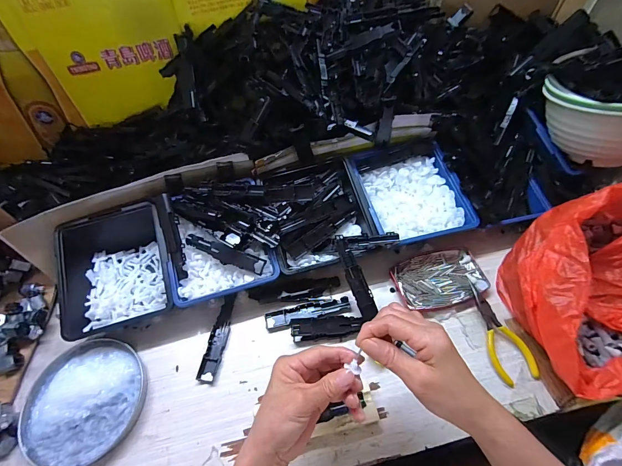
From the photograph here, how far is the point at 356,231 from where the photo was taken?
466 millimetres

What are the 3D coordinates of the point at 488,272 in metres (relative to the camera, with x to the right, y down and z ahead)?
(0.259, 0.059, 0.469)

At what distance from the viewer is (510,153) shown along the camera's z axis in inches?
19.78

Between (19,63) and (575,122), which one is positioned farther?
(19,63)

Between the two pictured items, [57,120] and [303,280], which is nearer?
[303,280]

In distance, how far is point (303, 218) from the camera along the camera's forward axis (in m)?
0.446

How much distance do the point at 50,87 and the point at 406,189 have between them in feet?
2.050

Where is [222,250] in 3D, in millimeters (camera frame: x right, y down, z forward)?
(-122, 24, 427)

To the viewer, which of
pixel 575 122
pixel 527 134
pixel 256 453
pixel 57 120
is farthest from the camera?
pixel 57 120

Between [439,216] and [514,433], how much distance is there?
0.922 feet

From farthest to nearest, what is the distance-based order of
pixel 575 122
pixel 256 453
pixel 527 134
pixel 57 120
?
pixel 57 120
pixel 527 134
pixel 575 122
pixel 256 453

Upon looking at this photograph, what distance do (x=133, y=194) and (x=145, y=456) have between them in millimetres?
339

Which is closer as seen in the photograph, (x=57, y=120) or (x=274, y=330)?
(x=274, y=330)

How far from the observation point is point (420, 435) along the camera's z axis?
0.355m

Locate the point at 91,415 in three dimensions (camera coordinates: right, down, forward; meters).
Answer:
(-0.270, 0.225, 0.374)

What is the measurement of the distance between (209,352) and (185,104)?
0.384 meters

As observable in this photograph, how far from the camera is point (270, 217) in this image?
1.408 ft

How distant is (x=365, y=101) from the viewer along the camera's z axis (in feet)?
1.459

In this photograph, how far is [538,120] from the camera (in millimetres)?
465

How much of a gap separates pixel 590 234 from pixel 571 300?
12.7cm

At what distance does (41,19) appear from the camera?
47.0cm

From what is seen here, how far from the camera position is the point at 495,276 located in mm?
455

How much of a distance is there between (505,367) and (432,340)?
0.212 meters
